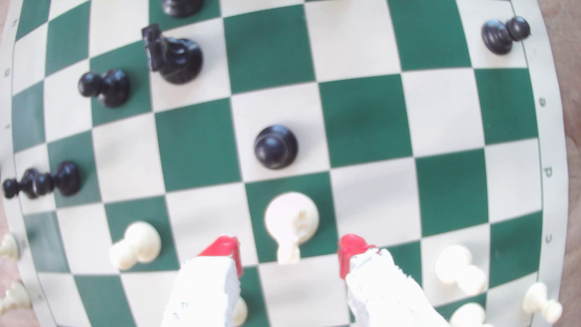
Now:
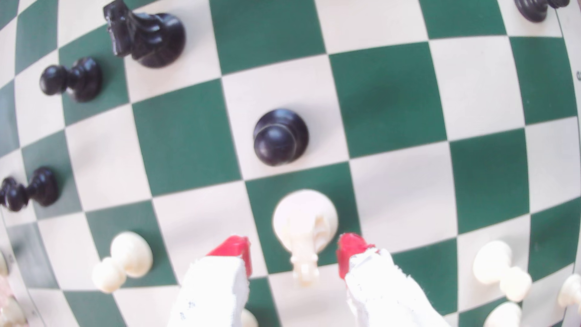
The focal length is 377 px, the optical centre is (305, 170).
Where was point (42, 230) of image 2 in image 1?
[60, 218]
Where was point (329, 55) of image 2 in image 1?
[319, 83]
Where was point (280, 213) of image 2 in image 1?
[271, 211]
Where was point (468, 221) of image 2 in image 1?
[431, 226]
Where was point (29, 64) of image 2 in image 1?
[60, 68]
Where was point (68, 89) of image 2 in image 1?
[100, 94]
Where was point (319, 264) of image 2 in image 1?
[301, 257]
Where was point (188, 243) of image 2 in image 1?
[193, 233]
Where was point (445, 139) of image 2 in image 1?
[411, 155]
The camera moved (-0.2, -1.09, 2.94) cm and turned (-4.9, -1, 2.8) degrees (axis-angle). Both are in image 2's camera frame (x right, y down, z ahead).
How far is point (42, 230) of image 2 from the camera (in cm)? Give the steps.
Match in image 1: (60, 218)
Lens distortion: too large to triangulate
Depth by eye ≈ 13.5 cm
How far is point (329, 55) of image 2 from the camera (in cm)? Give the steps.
Match in image 1: (319, 83)
Lens distortion: too large to triangulate
Depth by eye ≈ 12.2 cm
